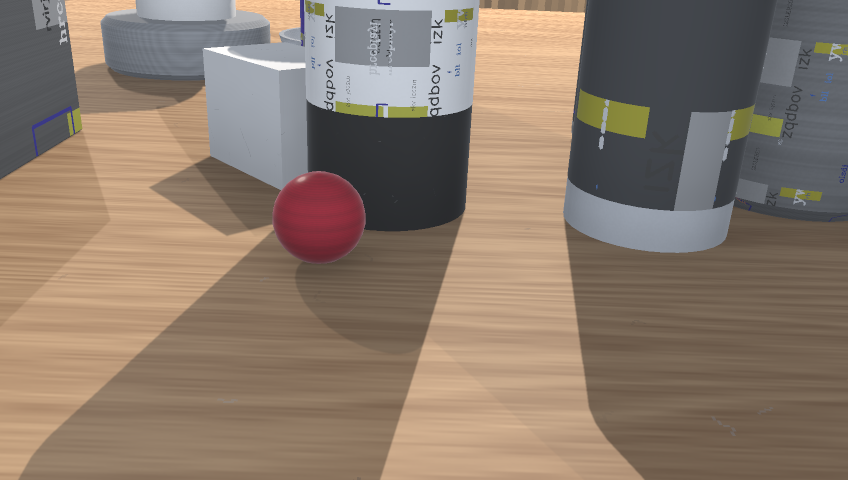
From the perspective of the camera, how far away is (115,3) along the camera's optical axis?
2.903 ft

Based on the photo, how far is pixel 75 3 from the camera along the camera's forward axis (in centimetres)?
86.8

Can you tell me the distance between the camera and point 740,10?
22.1cm

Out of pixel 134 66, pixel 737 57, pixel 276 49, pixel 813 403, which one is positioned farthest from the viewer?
pixel 134 66

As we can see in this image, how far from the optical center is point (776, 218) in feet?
0.94

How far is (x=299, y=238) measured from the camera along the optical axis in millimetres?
216

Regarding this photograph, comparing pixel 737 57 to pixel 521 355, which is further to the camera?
pixel 737 57

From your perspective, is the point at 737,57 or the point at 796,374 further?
the point at 737,57

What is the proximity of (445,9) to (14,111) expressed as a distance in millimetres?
184

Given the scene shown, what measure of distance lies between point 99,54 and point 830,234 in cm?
50.5

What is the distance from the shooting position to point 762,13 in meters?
0.23

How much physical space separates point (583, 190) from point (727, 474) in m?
0.13

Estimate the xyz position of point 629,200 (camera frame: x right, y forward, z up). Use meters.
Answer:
(0.068, 0.247, 0.013)

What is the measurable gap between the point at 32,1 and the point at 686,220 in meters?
0.27

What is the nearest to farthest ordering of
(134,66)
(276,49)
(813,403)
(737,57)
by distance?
(813,403) < (737,57) < (276,49) < (134,66)

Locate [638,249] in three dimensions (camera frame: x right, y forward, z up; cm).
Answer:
(7.2, 25.1, -0.3)

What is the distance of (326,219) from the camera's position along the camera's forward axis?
0.703 ft

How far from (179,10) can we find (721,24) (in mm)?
371

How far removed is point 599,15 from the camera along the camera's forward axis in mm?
240

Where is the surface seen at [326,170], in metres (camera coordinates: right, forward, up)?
(-0.034, 0.258, 0.024)

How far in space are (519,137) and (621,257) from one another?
0.495 feet

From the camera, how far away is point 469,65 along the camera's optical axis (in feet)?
0.83
